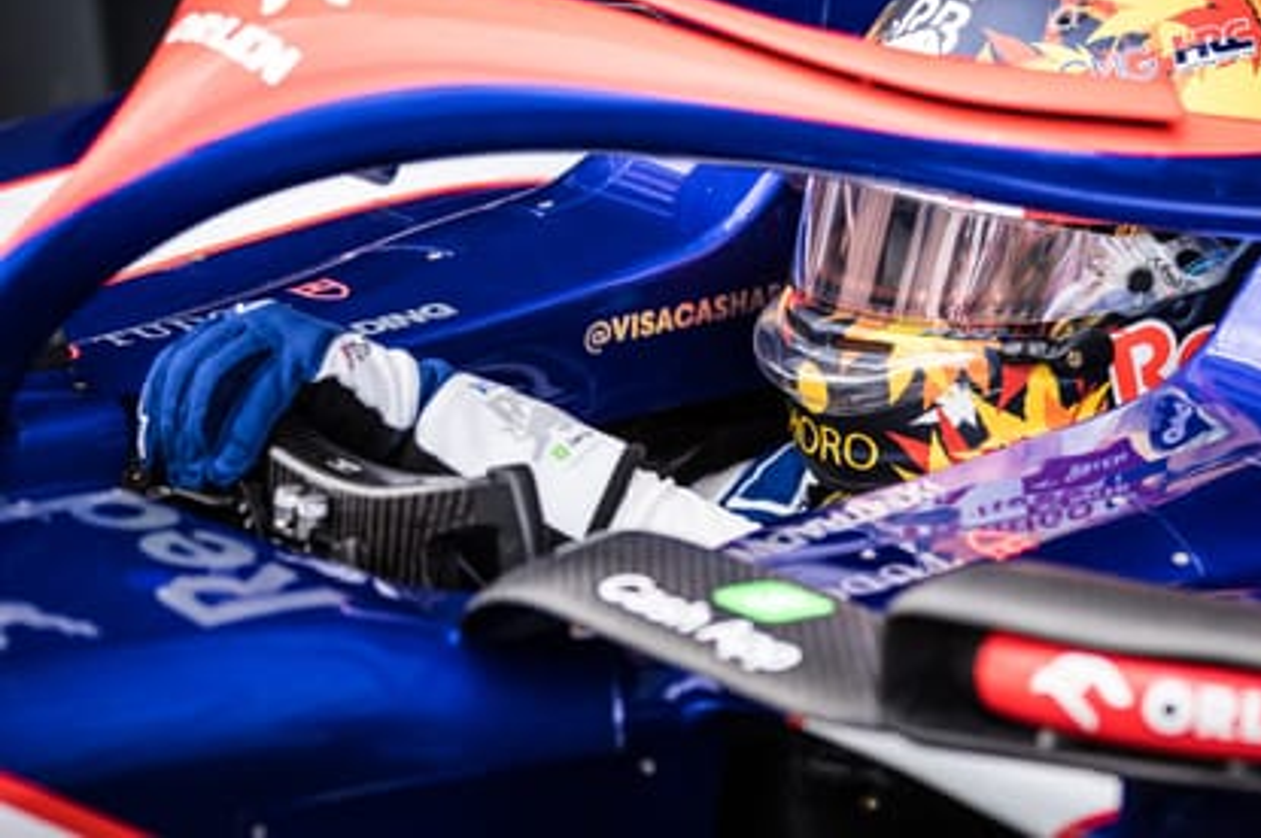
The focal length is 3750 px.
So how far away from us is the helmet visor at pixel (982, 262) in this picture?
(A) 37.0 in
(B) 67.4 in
(B) 67.4 in
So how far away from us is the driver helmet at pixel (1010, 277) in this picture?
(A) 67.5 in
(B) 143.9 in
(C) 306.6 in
(A) 67.5 in
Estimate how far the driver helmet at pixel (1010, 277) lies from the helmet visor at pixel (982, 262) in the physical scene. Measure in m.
0.014 m.
